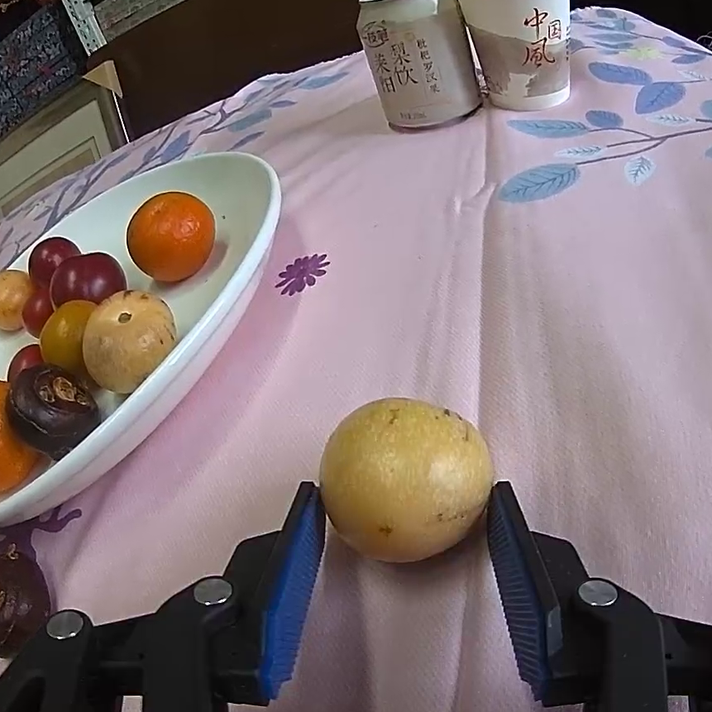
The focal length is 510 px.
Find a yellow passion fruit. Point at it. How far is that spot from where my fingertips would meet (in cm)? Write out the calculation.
Where the fingertips would meet: pixel (412, 509), depth ≈ 12.9 cm
Yellow passion fruit: pixel (407, 479), depth ≈ 10.7 cm
Forward = object depth - fingertip depth = 10.7 - 12.9 = -2.2 cm
Right of the fingertips ≈ -0.1 cm
Down from the fingertips ≈ -1.3 cm
Total distance = sqrt(forward^2 + right^2 + down^2) = sqrt((-2.2)^2 + (-0.1)^2 + (-1.3)^2) = 2.6 cm
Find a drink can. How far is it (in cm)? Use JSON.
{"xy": [418, 53], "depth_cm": 25.2}
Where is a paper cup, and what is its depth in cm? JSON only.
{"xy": [521, 36], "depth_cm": 23.3}
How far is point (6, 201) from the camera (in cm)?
101.4
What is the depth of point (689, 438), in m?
0.116
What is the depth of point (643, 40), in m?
0.307
